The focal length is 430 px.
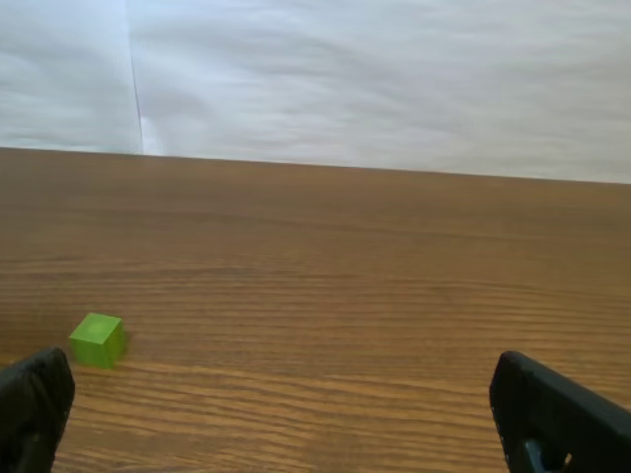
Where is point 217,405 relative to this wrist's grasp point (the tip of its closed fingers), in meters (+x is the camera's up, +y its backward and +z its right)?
(-0.083, -0.184, -0.058)

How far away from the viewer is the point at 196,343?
0.325 m

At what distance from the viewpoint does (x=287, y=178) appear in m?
0.590

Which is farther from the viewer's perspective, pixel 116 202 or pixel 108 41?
pixel 108 41

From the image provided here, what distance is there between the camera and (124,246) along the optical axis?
0.425m

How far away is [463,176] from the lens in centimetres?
64.0

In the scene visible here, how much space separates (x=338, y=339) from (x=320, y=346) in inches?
0.67

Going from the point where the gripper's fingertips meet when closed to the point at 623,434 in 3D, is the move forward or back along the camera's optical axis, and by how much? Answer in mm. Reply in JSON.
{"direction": "back", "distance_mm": 32}

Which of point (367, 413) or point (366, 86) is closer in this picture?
point (367, 413)

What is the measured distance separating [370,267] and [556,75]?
0.373m

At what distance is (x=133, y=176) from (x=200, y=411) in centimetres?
38.3

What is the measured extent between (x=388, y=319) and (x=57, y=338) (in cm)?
26.7

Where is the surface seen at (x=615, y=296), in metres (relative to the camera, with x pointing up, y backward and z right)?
(-0.057, -0.426, 0.283)

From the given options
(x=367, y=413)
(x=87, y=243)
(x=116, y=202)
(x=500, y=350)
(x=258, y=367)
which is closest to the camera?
(x=367, y=413)

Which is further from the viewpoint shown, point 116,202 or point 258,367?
point 116,202

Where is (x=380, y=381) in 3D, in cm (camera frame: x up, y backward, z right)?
(-10.5, -31.3, 4.6)

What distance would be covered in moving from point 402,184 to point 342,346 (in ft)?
1.058

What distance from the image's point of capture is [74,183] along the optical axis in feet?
1.740

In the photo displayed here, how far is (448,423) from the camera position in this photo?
0.951 feet

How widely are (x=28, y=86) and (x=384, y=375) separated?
60.1 cm

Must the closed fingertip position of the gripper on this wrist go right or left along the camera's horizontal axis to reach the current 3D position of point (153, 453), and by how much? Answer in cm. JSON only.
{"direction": "left", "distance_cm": 9.0}

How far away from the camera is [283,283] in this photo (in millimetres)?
399

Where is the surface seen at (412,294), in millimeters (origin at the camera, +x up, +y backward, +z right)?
(-54, -402, 88)

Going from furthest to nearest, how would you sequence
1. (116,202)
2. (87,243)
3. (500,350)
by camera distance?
(116,202) > (87,243) > (500,350)

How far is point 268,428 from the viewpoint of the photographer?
27.1 cm

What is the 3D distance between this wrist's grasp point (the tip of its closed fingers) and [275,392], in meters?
0.214

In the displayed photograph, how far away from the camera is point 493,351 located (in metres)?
0.351
